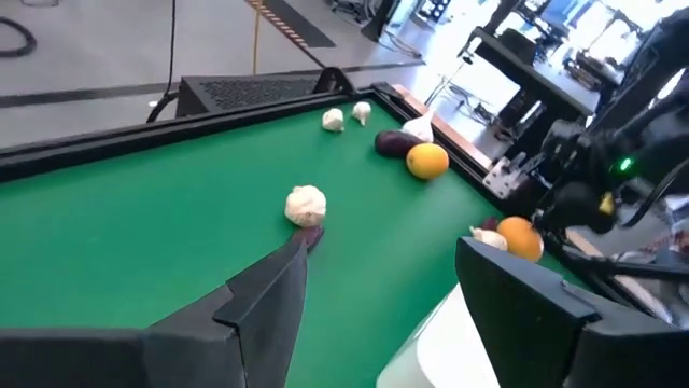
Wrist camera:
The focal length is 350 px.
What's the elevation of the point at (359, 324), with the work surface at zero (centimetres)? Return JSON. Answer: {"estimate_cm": 0.0}
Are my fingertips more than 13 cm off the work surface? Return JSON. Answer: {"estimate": true}
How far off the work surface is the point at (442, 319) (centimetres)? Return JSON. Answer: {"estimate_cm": 7.8}
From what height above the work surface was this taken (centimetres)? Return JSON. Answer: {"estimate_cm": 28.8}
